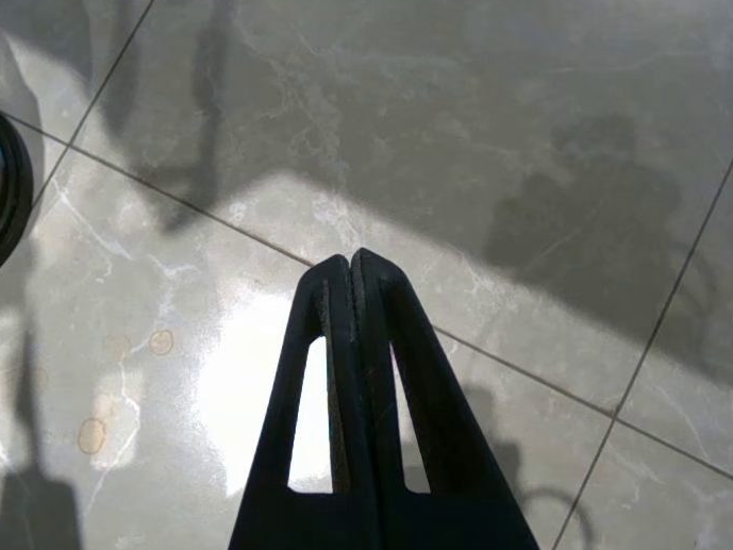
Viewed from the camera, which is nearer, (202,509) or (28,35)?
(202,509)

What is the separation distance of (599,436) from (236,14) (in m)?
0.544

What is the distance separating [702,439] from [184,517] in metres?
0.477

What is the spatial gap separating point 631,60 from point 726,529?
446 mm

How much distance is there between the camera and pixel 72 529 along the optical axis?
0.610 meters

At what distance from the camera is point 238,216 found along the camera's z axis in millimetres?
670

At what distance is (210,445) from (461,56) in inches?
17.84

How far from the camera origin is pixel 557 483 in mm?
626

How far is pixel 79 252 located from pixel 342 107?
0.299 meters

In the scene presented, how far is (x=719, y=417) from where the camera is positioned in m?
0.645

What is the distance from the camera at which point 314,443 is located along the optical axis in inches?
23.14

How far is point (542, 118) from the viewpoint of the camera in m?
0.693

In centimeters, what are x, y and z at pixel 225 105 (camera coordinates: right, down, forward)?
(-14.4, -17.0, 69.0)

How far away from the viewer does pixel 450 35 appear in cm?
70.8

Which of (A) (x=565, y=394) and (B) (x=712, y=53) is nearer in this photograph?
(A) (x=565, y=394)

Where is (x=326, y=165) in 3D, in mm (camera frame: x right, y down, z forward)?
(-42, -107, 681)

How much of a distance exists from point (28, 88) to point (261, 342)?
0.363 m

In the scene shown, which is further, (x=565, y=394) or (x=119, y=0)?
(x=119, y=0)

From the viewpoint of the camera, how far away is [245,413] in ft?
2.081

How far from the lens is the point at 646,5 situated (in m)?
0.716

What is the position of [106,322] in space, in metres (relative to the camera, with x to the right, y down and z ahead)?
(-0.255, 0.047, 0.648)
